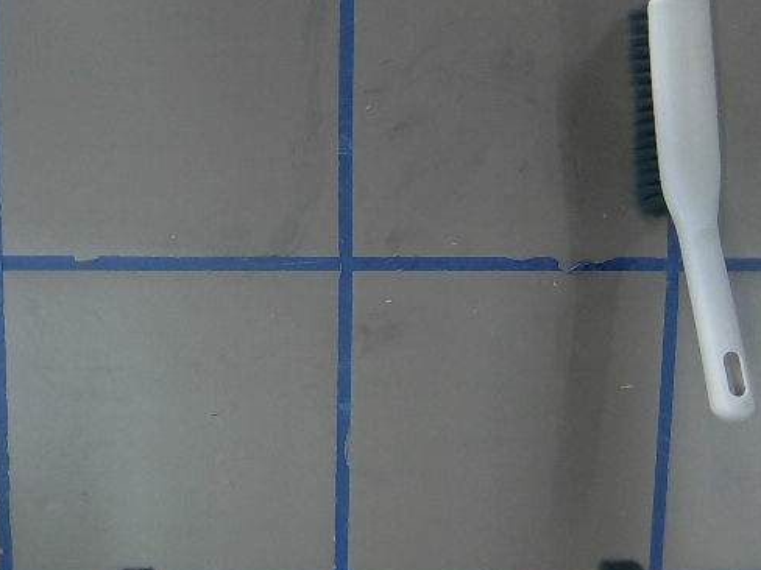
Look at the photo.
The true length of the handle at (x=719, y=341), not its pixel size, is 12.4 cm.
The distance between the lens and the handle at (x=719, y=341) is 45.1 cm.
